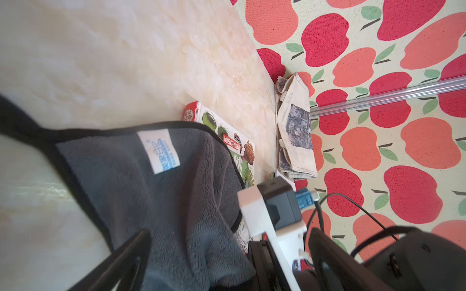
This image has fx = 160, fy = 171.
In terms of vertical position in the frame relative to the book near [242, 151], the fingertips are further down.
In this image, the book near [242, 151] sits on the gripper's right.
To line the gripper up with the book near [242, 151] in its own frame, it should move 2 centimetres right and 6 centimetres down.
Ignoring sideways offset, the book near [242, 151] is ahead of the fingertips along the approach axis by 20 centimetres.
